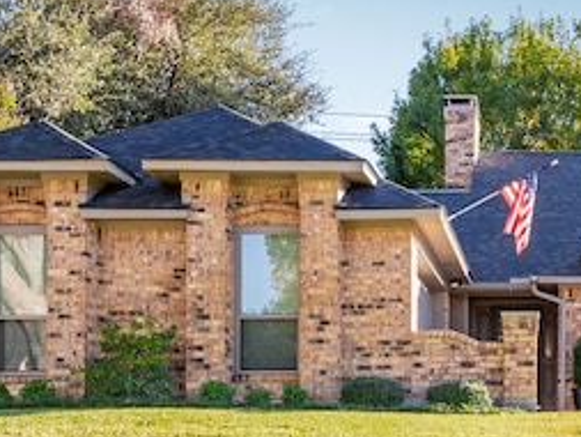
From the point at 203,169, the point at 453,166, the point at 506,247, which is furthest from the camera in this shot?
the point at 453,166

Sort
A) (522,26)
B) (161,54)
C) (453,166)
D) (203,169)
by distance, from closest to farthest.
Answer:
1. (203,169)
2. (453,166)
3. (161,54)
4. (522,26)

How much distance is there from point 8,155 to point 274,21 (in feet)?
64.0

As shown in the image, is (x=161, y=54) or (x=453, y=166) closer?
(x=453, y=166)

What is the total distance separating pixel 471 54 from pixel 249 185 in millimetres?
26067

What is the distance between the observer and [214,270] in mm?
14611

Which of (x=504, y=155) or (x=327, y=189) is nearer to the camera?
(x=327, y=189)

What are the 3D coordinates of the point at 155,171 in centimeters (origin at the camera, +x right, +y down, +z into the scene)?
(-187, -65, 1475)

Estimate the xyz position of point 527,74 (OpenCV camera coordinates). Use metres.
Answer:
(9.08, -5.57, 37.79)

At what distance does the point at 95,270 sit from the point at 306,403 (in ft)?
12.2

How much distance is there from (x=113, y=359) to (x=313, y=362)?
2755mm

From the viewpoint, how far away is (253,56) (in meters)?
32.4

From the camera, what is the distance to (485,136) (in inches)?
1478

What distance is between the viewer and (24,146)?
15125 millimetres

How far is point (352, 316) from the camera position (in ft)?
48.4

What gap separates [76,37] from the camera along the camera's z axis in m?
27.2

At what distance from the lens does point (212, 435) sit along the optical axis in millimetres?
9929

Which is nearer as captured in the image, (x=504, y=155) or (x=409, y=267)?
(x=409, y=267)

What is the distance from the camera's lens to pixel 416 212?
46.7ft

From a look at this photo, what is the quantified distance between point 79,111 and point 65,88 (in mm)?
877

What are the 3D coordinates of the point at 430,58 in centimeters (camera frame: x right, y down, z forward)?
(568, -646, 4033)

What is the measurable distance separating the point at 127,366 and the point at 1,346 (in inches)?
86.6

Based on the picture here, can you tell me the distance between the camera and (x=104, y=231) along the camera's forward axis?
50.2 ft
